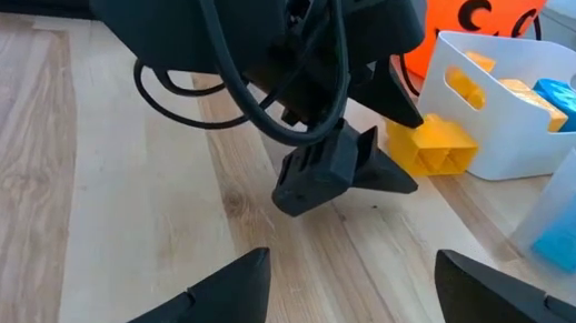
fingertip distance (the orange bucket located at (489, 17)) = 39.3 centimeters
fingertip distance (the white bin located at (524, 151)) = 26.9 centimeters
